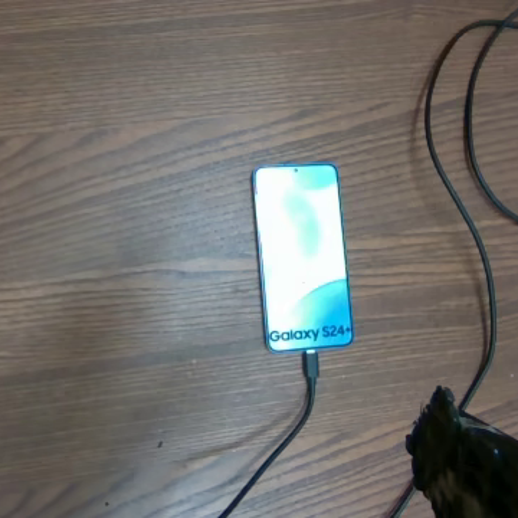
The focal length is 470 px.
* **est. length of the phone:** 6.1 in
* **the phone_width:** 2.9 in
* **range to the phone:** 15.8 in
